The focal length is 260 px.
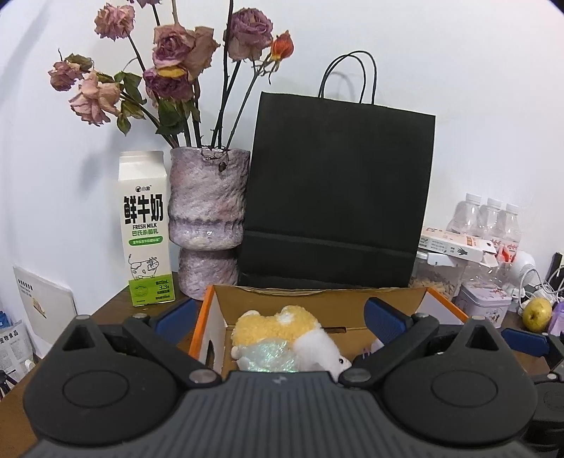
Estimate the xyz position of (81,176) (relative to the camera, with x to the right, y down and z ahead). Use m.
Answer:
(-0.482, -0.141, 0.490)

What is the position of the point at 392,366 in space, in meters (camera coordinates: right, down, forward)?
(0.031, 0.037, 0.063)

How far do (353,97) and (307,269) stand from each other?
0.30 metres

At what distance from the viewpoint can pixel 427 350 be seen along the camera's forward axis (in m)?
0.08

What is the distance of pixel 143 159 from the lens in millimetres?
335

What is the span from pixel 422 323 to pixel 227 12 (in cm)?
57.2

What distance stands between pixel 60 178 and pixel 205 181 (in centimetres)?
50.9

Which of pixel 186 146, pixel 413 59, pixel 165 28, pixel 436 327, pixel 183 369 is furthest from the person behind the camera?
pixel 413 59

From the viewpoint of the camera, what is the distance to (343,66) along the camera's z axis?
1.274ft

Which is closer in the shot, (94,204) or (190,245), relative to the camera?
(190,245)

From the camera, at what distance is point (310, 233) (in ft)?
1.18

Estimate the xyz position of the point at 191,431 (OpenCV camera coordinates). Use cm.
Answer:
(-1.7, 3.9, 3.9)

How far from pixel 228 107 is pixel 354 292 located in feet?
1.21

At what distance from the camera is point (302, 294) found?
13.20 inches

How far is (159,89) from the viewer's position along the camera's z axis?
0.818ft

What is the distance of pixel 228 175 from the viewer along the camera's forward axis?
35.2cm

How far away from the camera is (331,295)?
1.113ft

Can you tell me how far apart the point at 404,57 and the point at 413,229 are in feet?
1.08

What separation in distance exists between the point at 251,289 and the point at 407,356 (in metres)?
0.27

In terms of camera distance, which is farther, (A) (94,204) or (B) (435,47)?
(A) (94,204)

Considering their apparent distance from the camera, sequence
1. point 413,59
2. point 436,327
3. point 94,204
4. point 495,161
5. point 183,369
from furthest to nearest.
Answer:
point 94,204, point 495,161, point 413,59, point 436,327, point 183,369

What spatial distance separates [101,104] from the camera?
0.23 metres

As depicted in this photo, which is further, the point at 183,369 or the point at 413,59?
the point at 413,59
